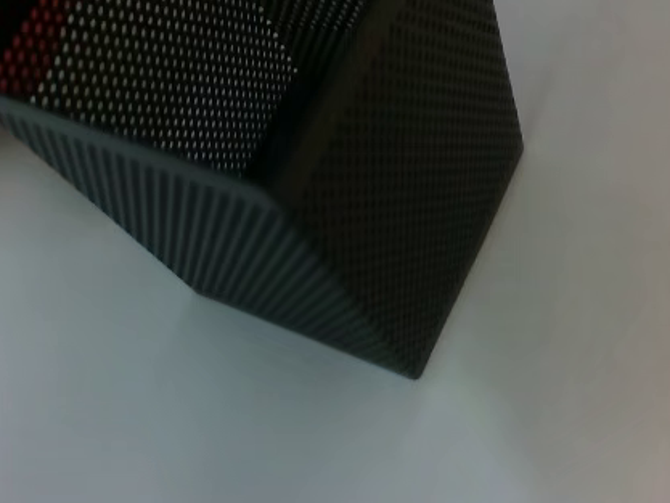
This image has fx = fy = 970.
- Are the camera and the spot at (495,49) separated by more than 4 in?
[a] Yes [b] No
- a
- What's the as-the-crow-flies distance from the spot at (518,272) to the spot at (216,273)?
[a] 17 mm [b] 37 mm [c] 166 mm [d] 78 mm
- d
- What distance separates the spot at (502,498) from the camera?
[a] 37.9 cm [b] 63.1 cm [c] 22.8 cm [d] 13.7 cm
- c
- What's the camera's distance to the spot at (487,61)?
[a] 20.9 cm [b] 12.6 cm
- a
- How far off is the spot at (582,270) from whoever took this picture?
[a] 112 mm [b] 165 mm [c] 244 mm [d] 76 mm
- c
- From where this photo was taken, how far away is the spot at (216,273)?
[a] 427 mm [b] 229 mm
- b
